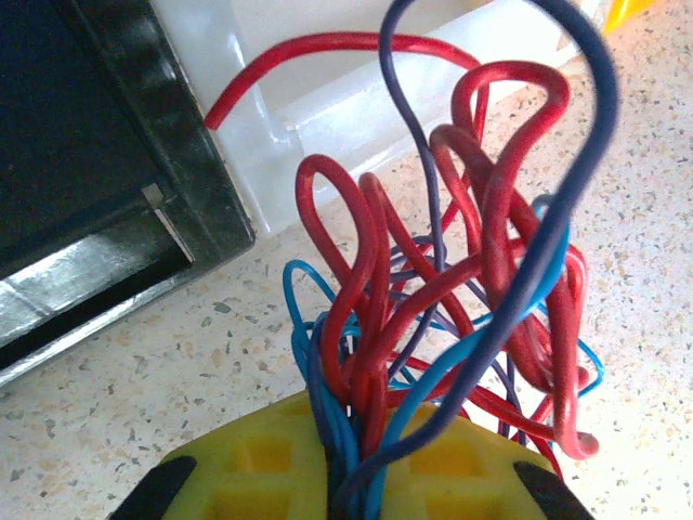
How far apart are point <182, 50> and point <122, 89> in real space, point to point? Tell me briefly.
Approximately 0.011 metres.
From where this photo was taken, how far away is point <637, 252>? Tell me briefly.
Depth: 0.167 metres.
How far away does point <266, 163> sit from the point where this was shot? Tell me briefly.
Depth: 0.086 metres.
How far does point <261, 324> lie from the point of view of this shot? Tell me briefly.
0.128 metres or so.
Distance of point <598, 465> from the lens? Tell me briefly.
0.156 metres from the camera.
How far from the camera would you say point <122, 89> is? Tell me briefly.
I'd say 0.063 metres.
